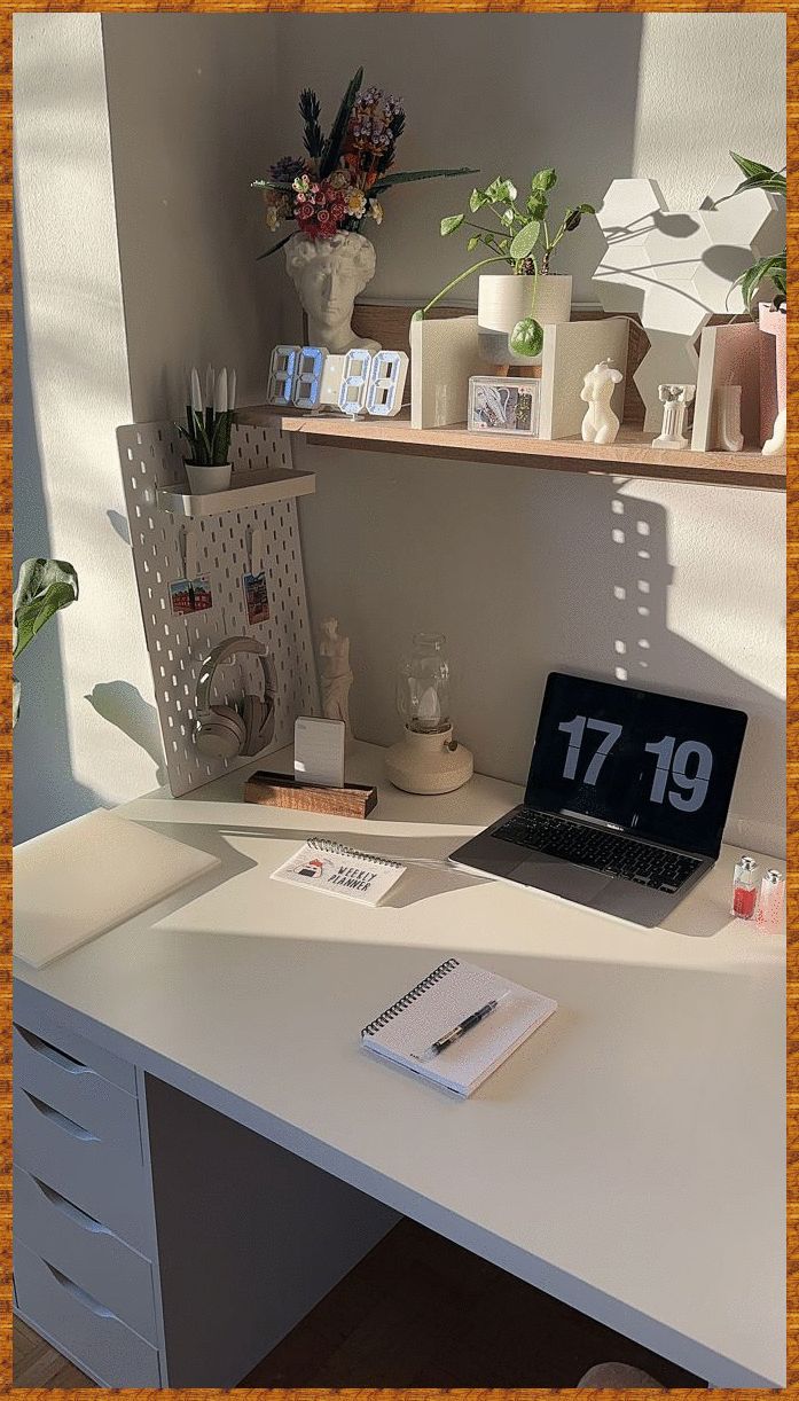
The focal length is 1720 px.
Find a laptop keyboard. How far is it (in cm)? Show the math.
Position in the image: (598, 850)
Edge pixels: (498, 827), (691, 875)
Size in pixels = √((691 − 498)² + (875 − 827)²) = 199 px
Physical size ≈ 28.4 cm
Distance = focal length × physical size / size in pixels = 1720 × 28.4 / 199 = 245.5 cm
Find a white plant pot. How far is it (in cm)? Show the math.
Position in the image: (331, 286)
Edge pixels: (326, 239), (339, 353)
Size in pixels = √((339 − 326)² + (353 − 239)²) = 115 px
Physical size ≈ 16.7 cm
Distance = focal length × physical size / size in pixels = 1720 × 16.7 / 115 = 249.8 cm
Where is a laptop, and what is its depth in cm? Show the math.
Position in the image: (616, 800)
Edge pixels: (515, 882), (742, 711)
Size in pixels = √((742 − 515)² + (882 − 711)²) = 284 px
Physical size ≈ 41.0 cm
Distance = focal length × physical size / size in pixels = 1720 × 41.0 / 284 = 248.3 cm
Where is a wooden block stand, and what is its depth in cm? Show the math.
Position in the image: (308, 795)
Edge pixels: (244, 787), (376, 805)
Size in pixels = √((376 − 244)² + (805 − 787)²) = 133 px
Physical size ≈ 20.1 cm
Distance = focal length × physical size / size in pixels = 1720 × 20.1 / 133 = 259.9 cm
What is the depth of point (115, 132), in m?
2.400
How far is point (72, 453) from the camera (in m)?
2.689
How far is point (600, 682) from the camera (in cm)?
253.9
